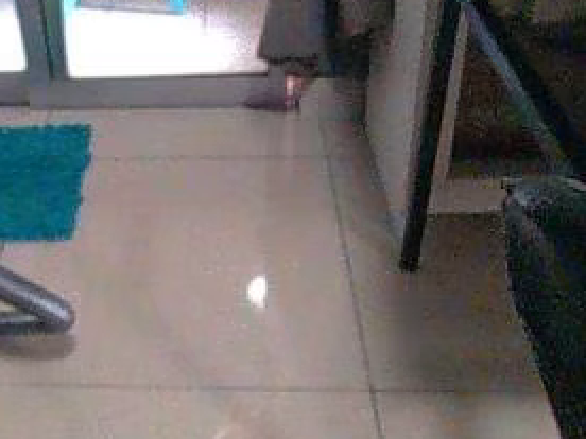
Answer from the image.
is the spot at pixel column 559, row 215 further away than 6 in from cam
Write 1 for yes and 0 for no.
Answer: 0
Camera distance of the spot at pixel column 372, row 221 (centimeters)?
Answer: Close to 141.2 cm.
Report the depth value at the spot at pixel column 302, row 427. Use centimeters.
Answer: 110.5 cm.
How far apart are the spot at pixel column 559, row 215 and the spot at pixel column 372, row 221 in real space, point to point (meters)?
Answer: Approximately 1.318 m.
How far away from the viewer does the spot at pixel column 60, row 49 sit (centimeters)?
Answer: It's 159.2 cm away.
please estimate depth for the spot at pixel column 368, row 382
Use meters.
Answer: I'd say 1.164 m.
